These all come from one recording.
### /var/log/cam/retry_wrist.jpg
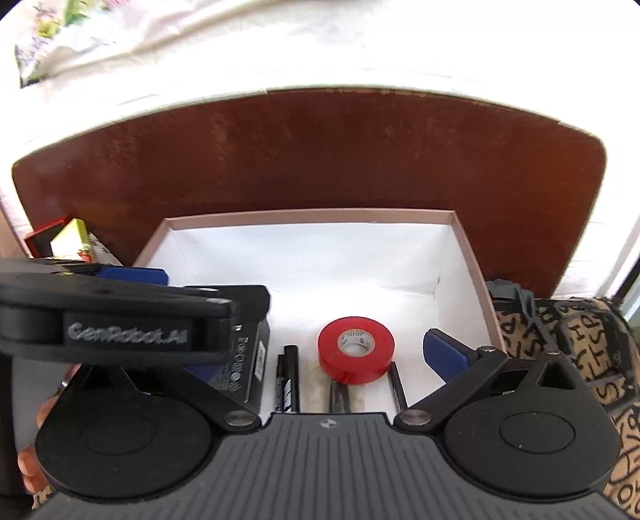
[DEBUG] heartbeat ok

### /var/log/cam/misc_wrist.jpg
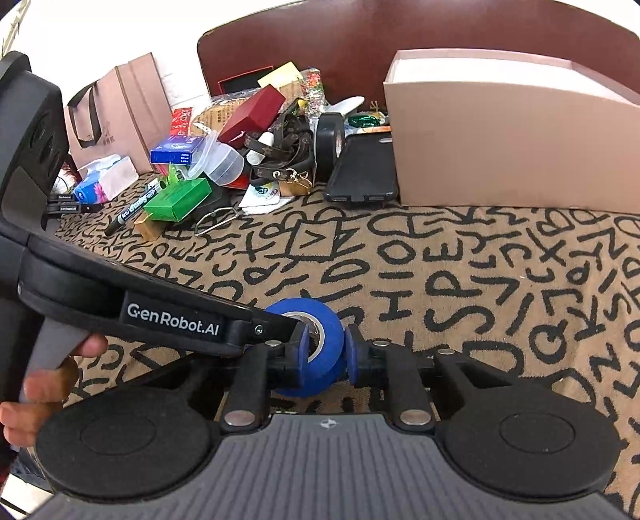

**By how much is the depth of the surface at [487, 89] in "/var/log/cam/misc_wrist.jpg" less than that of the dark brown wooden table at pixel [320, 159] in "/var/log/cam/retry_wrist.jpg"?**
3.6 inches.

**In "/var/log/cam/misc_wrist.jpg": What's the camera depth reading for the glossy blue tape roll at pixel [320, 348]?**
5.3 inches.

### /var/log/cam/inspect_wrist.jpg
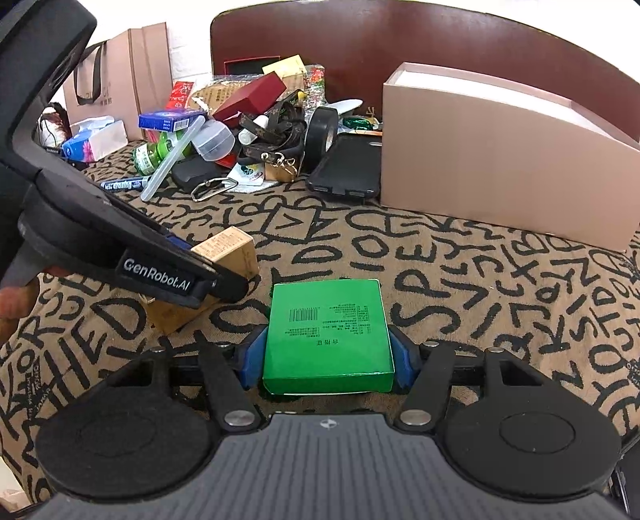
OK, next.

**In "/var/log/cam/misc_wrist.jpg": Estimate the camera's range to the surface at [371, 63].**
15.9 inches.

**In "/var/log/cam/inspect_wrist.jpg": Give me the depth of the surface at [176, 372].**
3.1 inches.

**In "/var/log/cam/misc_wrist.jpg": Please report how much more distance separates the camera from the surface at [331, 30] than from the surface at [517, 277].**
7.8 inches.

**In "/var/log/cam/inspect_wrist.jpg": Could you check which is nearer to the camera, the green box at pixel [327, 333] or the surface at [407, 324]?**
The green box at pixel [327, 333].

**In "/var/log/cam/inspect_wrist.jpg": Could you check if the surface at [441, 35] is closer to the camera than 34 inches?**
Yes.

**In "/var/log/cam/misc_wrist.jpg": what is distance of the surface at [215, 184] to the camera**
13.2 inches.

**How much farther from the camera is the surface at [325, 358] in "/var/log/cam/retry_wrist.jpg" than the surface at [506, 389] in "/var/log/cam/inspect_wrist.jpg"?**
8.1 inches.

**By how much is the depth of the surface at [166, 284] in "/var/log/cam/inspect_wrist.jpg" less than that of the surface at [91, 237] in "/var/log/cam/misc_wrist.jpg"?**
11.2 inches.

